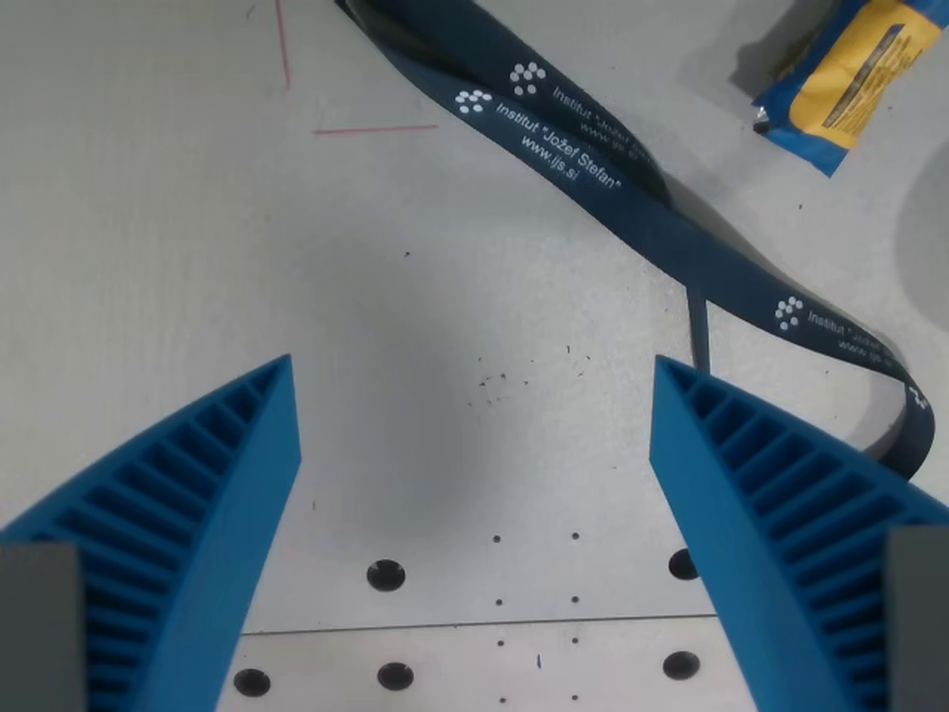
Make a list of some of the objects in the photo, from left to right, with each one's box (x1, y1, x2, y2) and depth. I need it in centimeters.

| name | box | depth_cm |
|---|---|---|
| dark blue lanyard | [337, 0, 934, 479] | 32.1 |
| blue yellow snack package | [753, 0, 949, 177] | 31.1 |

